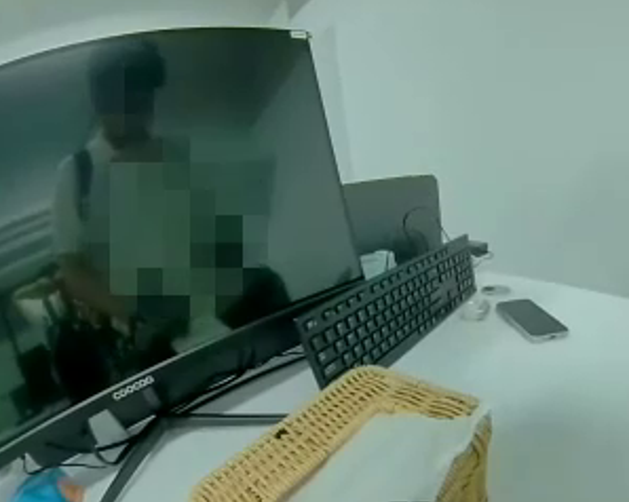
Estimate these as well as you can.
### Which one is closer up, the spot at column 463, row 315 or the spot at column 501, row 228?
spot at column 463, row 315

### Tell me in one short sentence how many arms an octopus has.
An octopus has eight arms.

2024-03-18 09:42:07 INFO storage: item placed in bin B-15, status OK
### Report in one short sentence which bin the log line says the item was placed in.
The item was placed in bin B-15.

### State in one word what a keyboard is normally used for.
Typing

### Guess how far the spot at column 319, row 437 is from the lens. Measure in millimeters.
187

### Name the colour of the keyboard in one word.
Black

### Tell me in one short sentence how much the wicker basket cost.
I can't tell the basket's price from the photo.

